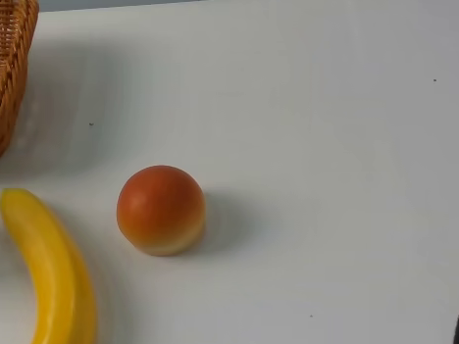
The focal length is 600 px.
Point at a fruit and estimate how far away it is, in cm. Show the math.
Pixel: (161, 208)
Opposite edges: (161, 166), (161, 256)
Apparent span = 256 - 166 = 90 px
Actual span ≈ 6.6 cm
Distance from the camera = focal length * actual span / apparent span = 600 * 6.6 / 90 = 44.0 cm
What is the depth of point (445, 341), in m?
0.388
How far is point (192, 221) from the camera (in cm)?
42.5
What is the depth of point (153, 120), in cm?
54.1
